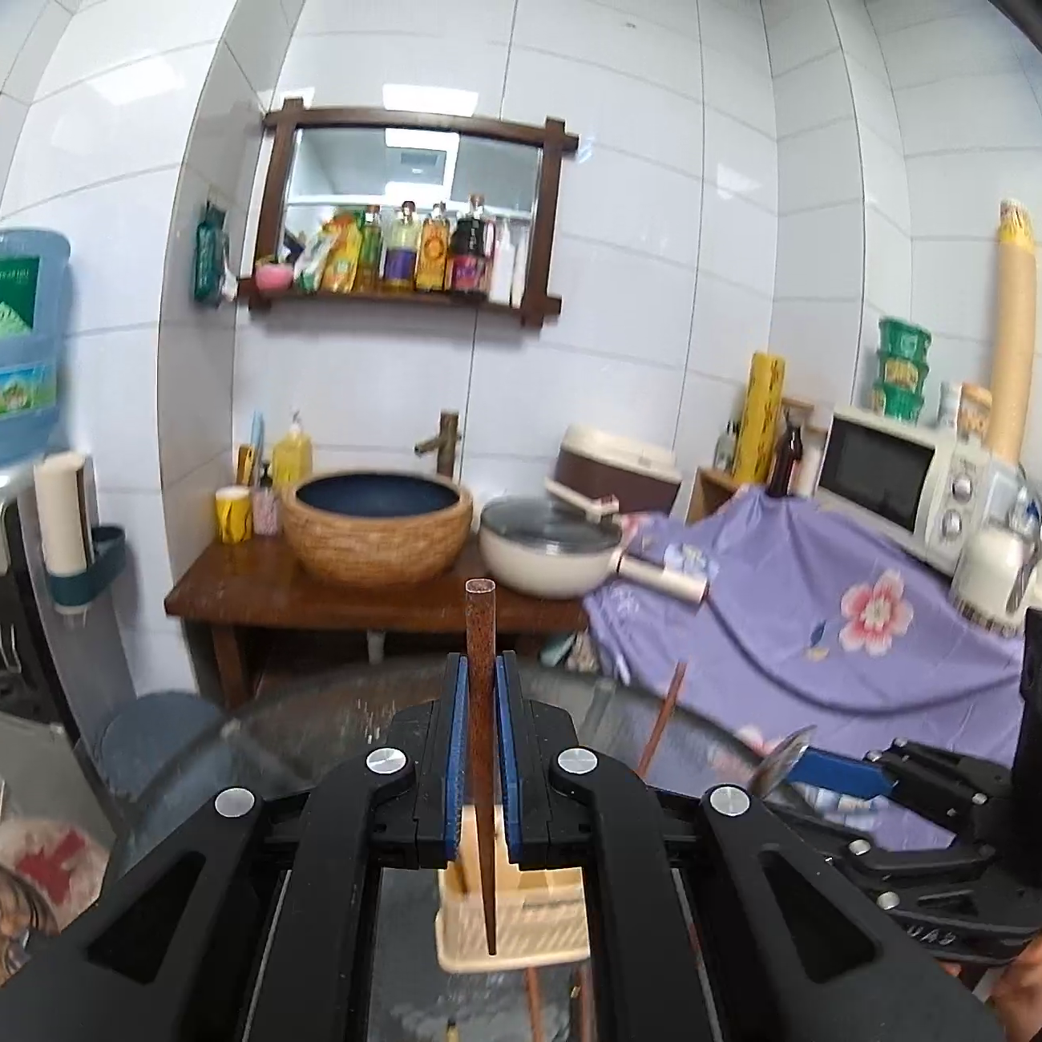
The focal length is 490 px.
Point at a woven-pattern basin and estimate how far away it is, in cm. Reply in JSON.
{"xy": [357, 526], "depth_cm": 80.4}
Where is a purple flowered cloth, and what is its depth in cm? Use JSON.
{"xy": [820, 623], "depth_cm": 79.6}
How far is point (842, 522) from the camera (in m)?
0.879
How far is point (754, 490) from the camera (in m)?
1.114
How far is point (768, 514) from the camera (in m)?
1.037
